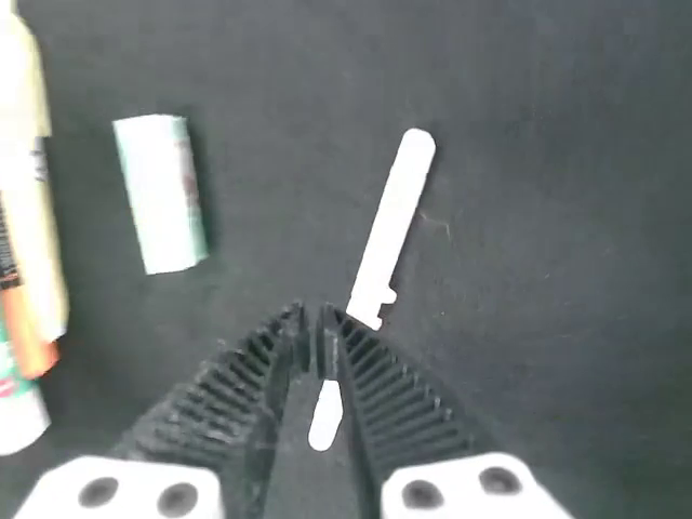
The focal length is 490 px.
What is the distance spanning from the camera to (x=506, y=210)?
0.198 metres

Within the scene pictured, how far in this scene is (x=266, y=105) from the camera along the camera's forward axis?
194mm

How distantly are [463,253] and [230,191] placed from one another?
3.94 inches

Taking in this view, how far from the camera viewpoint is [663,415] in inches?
8.55

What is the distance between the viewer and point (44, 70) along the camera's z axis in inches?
7.75

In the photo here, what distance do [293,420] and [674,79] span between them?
21.0 centimetres

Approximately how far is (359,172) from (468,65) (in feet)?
0.186

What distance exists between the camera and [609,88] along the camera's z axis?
0.182 metres

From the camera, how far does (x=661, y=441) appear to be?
0.221m

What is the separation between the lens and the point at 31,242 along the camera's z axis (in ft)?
0.692

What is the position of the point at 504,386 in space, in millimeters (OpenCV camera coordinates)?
(73, 59, 219)

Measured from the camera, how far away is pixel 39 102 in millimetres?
200

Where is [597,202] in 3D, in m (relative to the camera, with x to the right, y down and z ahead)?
(0.101, -0.020, 0.194)

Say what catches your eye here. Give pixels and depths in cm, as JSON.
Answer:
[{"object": "black table", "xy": [542, 162], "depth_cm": 19.1}, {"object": "white stick", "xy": [395, 207], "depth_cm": 20.0}]

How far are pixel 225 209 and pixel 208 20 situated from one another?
0.073 m
